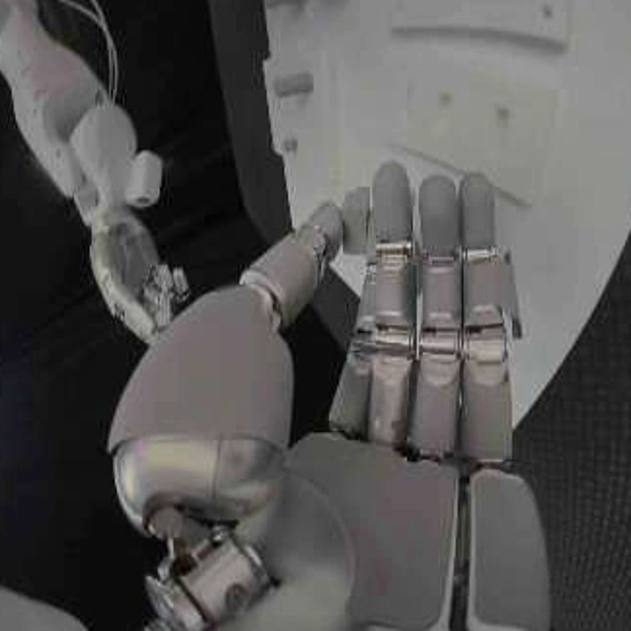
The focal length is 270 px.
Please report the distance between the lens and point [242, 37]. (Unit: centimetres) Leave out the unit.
32.5

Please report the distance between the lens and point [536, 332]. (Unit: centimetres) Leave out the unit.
13.0

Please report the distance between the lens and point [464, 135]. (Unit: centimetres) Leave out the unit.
12.3

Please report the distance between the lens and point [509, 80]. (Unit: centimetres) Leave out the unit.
8.8

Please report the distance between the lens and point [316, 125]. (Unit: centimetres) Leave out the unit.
23.3

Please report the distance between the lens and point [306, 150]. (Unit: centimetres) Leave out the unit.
27.3

